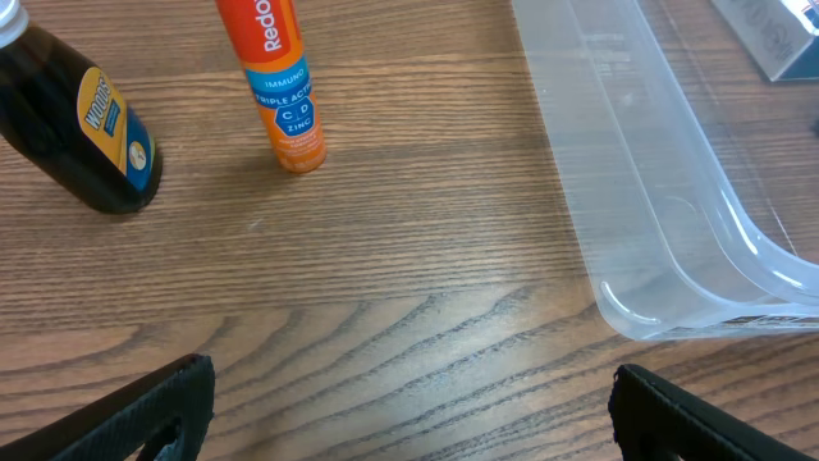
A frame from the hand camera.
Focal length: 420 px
To center the gripper on the container seen at <683, 140>, go left or right? Tell me briefly. For the container seen at <683, 140>, it's right.
Determine if the end effector, advanced 20 cm along its pointing direction, would still be short of the bottle seen at <72, 127>. Answer yes or no. no
How far to the left or right of where the gripper is pointing is the bottle seen at <72, 127>? Tell me briefly. 13.5 cm to the left to line up with the bottle seen at <72, 127>.
Still short of the container seen at <683, 140> after the jaws advance 8.7 cm straight ahead? Answer yes or no. no
